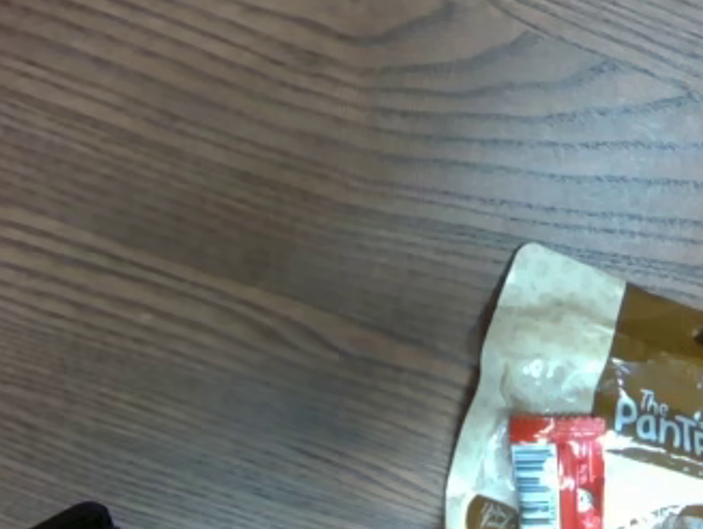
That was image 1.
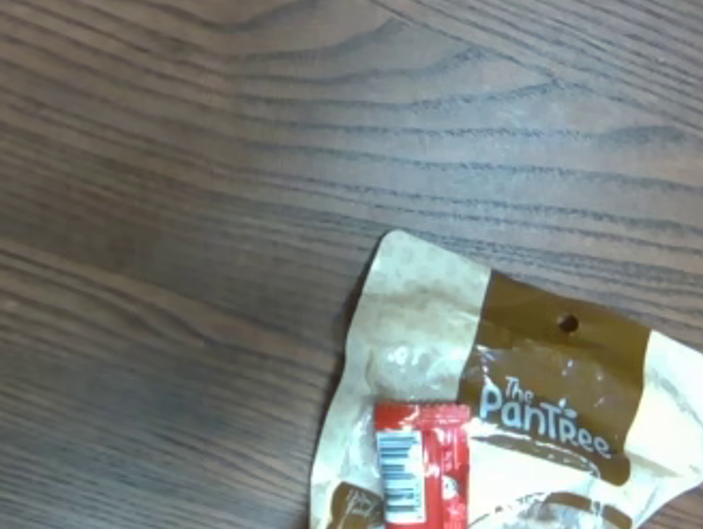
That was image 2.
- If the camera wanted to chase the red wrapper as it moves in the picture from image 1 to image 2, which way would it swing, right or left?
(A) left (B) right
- (A)
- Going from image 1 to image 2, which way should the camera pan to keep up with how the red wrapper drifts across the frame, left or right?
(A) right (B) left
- (B)
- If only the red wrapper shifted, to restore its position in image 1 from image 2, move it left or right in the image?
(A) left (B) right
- (B)
